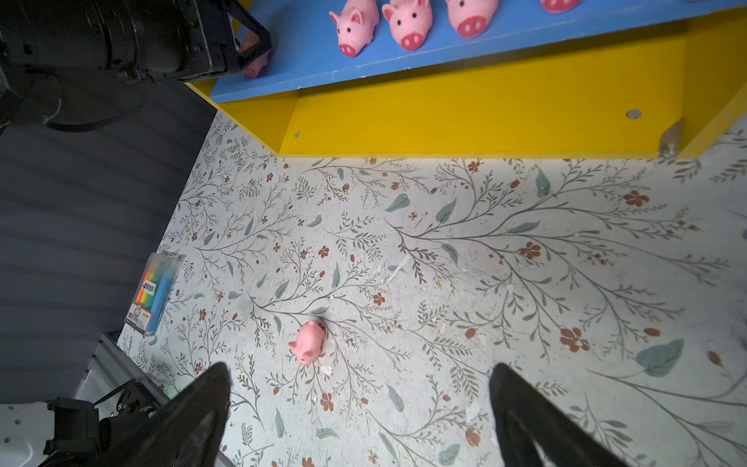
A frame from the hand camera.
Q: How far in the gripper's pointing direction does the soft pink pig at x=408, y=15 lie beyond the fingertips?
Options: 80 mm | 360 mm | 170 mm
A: 170 mm
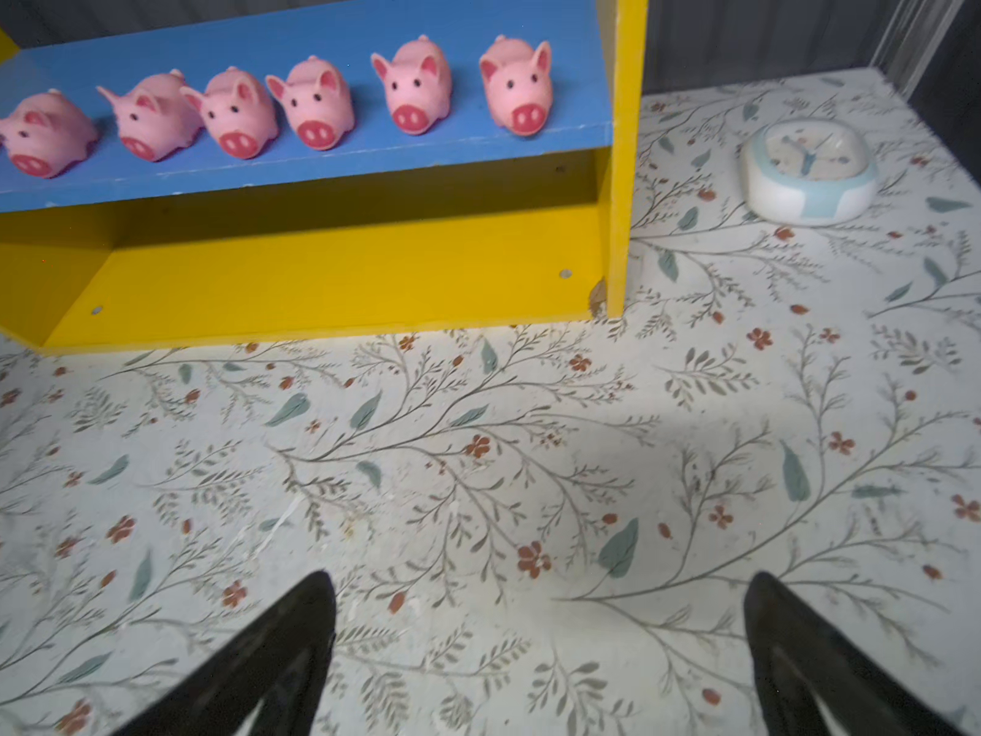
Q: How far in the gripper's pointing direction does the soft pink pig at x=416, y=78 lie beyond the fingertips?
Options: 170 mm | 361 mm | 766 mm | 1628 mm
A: 170 mm
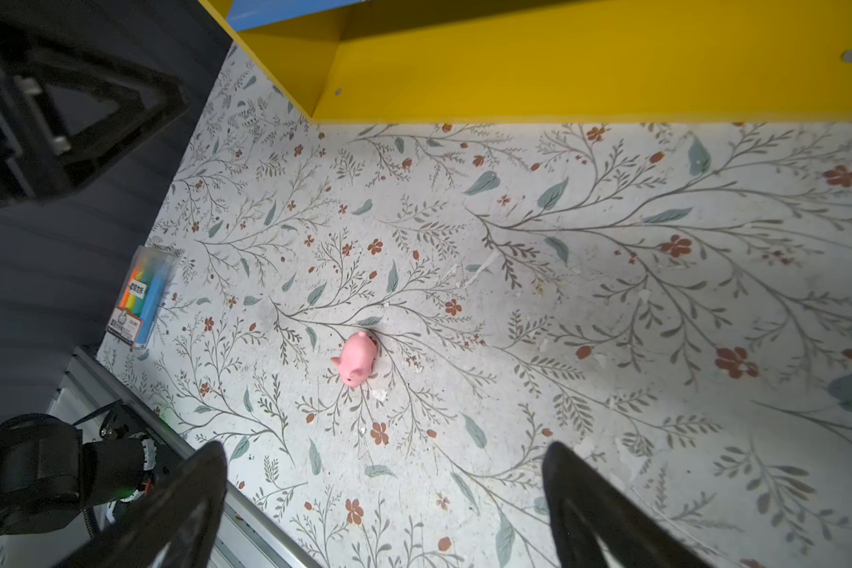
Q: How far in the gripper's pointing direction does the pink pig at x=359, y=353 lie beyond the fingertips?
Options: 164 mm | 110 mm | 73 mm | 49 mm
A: 164 mm
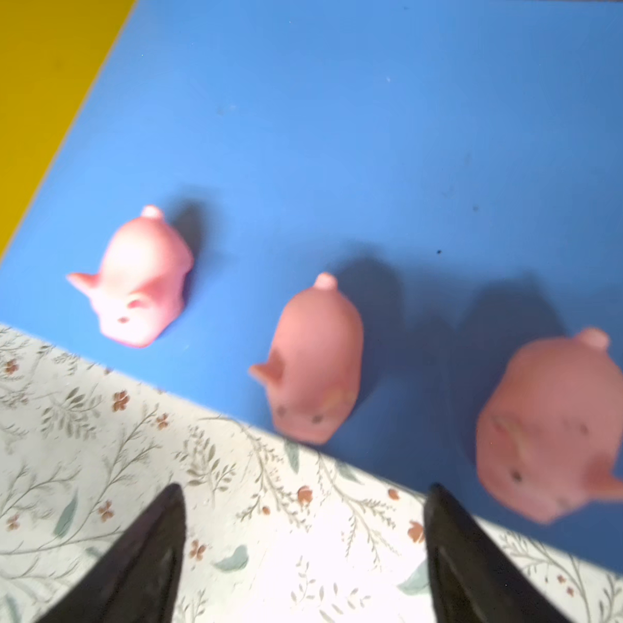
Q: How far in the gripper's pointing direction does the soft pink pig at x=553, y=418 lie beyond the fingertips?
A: 5 mm
